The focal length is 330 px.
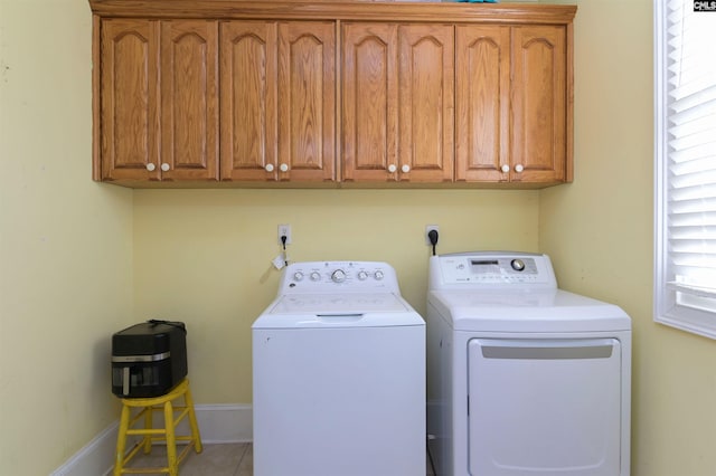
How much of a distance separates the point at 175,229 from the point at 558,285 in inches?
86.4

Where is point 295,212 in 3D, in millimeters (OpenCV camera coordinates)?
(-367, -149, 1956)

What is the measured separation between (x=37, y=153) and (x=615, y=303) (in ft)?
7.89

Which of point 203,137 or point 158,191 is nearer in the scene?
point 203,137

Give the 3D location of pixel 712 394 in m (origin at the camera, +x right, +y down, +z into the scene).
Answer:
(1.09, 0.48, 1.02)

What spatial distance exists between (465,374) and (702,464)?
2.43 feet

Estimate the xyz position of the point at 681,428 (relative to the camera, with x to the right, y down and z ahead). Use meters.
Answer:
(1.09, 0.64, 1.12)

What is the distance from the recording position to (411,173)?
1.63 metres

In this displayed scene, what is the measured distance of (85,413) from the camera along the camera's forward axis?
154cm

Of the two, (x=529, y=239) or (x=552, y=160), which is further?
(x=529, y=239)

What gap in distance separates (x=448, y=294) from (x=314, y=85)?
1185mm

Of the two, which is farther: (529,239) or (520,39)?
(529,239)

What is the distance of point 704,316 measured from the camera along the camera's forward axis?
3.37ft

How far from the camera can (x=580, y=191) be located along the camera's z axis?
163cm

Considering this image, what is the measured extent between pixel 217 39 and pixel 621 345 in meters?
2.13

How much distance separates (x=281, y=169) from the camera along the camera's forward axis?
5.25ft

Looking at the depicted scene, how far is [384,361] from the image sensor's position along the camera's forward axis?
4.00ft

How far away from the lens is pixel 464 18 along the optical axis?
1.61 meters

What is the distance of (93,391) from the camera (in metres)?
1.60

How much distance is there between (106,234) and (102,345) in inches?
22.1

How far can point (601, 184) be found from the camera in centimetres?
148
